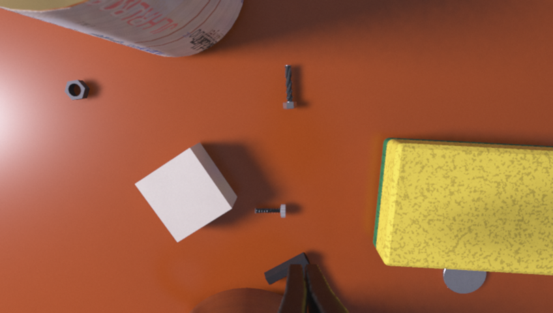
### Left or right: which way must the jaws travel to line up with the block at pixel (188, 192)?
left

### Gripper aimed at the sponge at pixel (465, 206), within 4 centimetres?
nope

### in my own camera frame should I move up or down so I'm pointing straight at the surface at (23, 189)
up

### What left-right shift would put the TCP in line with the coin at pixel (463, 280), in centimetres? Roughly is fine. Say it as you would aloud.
right by ten centimetres

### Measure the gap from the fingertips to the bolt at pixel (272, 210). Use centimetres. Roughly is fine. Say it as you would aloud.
seven centimetres

